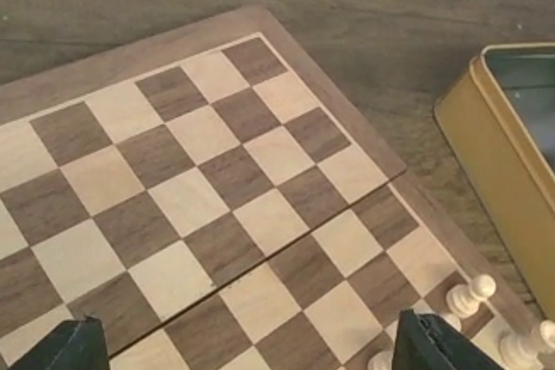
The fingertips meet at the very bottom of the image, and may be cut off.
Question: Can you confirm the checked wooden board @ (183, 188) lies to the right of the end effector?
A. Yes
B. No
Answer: B.

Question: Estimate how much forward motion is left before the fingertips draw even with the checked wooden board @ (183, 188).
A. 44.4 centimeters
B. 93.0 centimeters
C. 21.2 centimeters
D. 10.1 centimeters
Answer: C.

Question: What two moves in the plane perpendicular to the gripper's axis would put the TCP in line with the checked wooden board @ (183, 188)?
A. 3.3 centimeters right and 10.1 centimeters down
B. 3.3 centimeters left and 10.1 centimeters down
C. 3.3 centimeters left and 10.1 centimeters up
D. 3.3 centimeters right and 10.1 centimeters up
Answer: B.

